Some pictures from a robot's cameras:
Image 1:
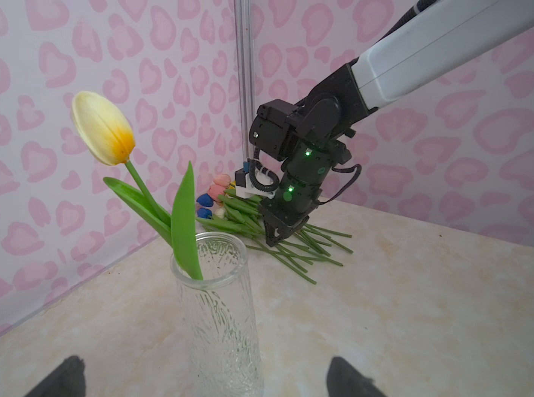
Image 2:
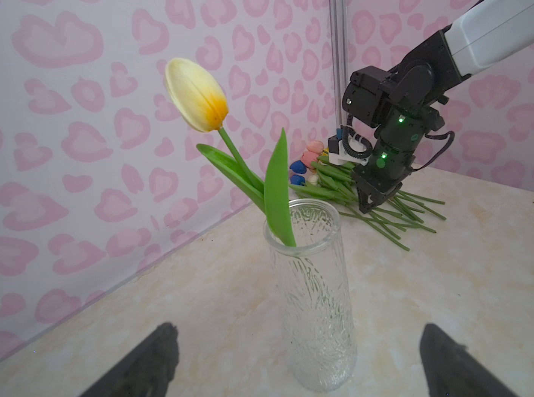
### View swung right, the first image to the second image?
no

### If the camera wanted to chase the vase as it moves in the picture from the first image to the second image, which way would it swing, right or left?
right

